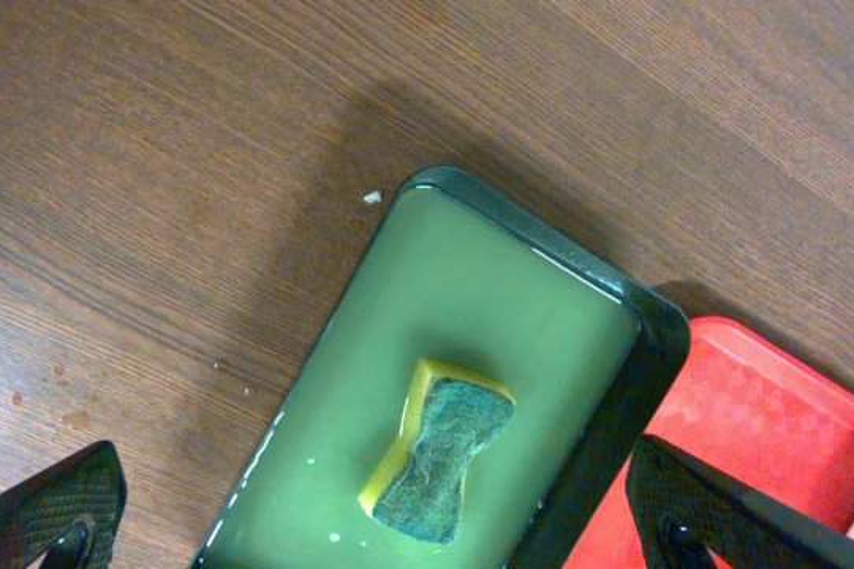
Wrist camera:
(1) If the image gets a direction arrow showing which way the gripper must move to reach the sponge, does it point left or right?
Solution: right
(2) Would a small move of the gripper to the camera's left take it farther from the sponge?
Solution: yes
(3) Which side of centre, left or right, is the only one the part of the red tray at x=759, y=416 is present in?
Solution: right
